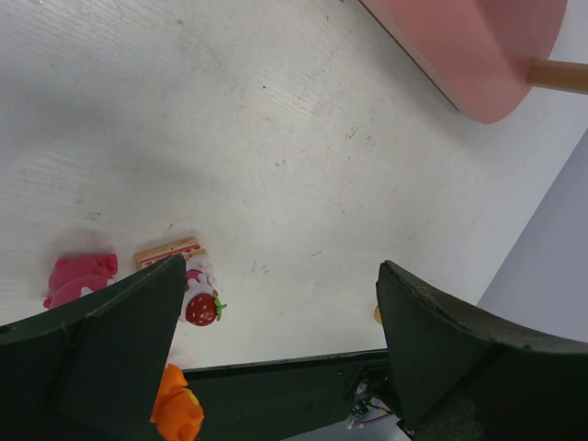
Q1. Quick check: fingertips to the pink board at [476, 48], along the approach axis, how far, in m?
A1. About 0.263m, forward only.

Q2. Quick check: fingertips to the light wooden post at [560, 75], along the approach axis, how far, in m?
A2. About 0.303m, forward only.

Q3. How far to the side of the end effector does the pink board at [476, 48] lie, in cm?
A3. Approximately 17.5cm right.

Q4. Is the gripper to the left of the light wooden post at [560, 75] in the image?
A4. Yes

